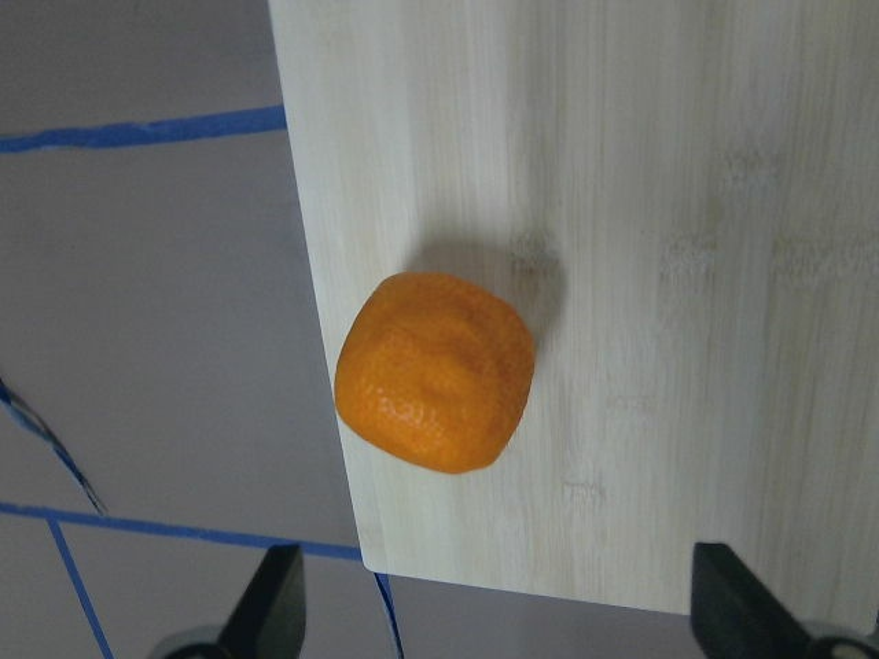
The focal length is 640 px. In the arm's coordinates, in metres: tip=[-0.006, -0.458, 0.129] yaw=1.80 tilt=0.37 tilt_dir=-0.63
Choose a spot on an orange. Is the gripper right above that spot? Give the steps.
Orange: pixel (434, 370)
Going straight down, the gripper lands at: (555, 368)
Offset right in the picture ≈ -0.032 m
Offset up in the picture ≈ 0.025 m
Picture right, in the arm's axes = (cos(yaw), sin(yaw)) = (cos(1.80), sin(1.80)) = (-0.227, 0.974)
Picture up, in the arm's axes = (-sin(yaw), cos(yaw)) = (-0.974, -0.227)
Move = offset right × picture right + offset up × picture up = -0.032 × (-0.227, 0.974) + 0.025 × (-0.974, -0.227) = (-0.017, -0.037) m
Goal = tip + move = (-0.006, -0.458) + (-0.017, -0.037) = (-0.023, -0.495) m
Length of the move = √((-0.017)² + (-0.037)²) = 0.041 m
Lined up (within 0.02 m)? 0.041 ≥ 0.02, so no
